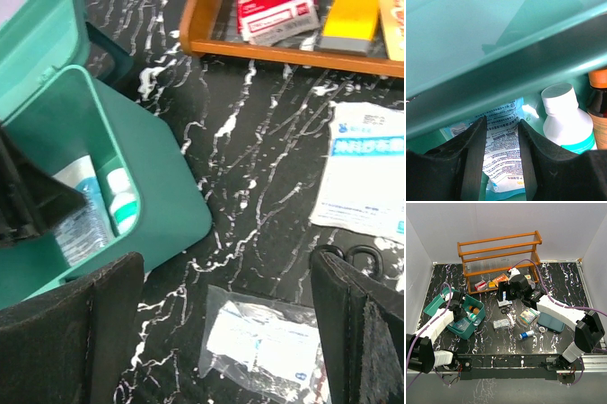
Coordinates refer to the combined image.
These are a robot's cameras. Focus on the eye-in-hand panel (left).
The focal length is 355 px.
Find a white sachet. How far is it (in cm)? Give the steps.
Location: (384, 171)
Opposite edges: (367, 235), (396, 111)
Size in pixels = sqrt((396 - 367)**2 + (235 - 111)**2) = 127 px
True size ~ 10.4 cm
Distance = focal length * true size / size in pixels = 355 * 10.4 / 127 = 29.1 cm
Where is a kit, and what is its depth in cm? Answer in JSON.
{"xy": [151, 180], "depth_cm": 27.7}
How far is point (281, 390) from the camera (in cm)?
31.8
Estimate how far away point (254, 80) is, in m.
0.36
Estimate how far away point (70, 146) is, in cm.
36.8
